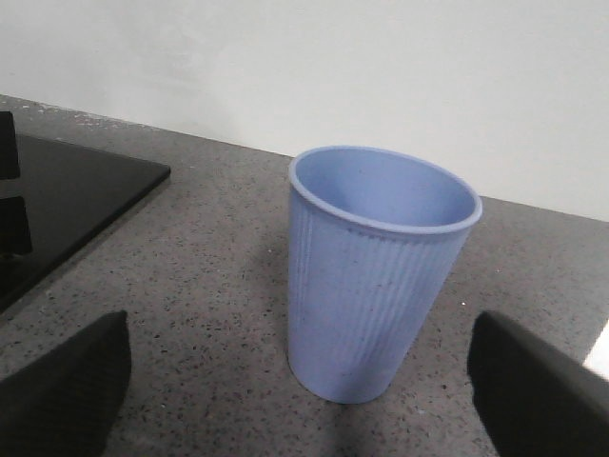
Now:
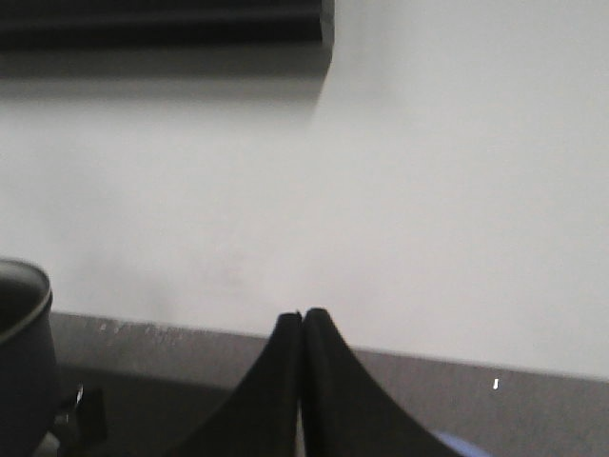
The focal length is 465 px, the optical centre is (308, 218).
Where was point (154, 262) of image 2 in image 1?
[88, 38]
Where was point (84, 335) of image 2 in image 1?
[2, 108]
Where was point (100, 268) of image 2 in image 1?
[24, 39]
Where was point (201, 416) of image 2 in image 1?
[130, 182]
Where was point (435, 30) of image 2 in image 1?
out of view
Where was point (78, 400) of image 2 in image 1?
out of view
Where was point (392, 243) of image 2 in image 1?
[361, 44]
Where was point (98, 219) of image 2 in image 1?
out of view
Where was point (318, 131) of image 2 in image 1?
out of view
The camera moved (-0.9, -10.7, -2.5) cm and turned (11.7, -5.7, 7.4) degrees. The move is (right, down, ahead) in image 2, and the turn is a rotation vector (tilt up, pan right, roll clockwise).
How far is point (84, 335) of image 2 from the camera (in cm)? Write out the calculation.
In image 1: (2, 108)
Lens distortion: small
Corrected for the turn = (2, 108) rotated by (-11.7, 5.7, -7.4) degrees = (64, 242)
Parallax in y = 242 - 335 = -93 px
Pixels from centre = 242 - 218 = 24 px
Depth = (focal length * move down - pixels from centre * move ahead) / parallax = (465 * (-10.7) - 24 * (-2.5)) / (-93) = (-4975.5 - (-60)) / (-93) = -4915.5 / (-93) = 52.9 cm
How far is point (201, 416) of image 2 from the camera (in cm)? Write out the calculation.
In image 1: (130, 182)
Lens distortion: small
Corrected for the turn = (130, 182) rotated by (-11.7, 5.7, -7.4) degrees = (183, 297)
Parallax in y = 297 - 416 = -119 px
Pixels from centre = 297 - 218 = 79 px
Depth = (focal length * move down - pixels from centre * move ahead) / parallax = (465 * (-10.7) - 79 * (-2.5)) / (-119) = (-4975.5 - (-197.5)) / (-119) = -4778 / (-119) = 40.2 cm
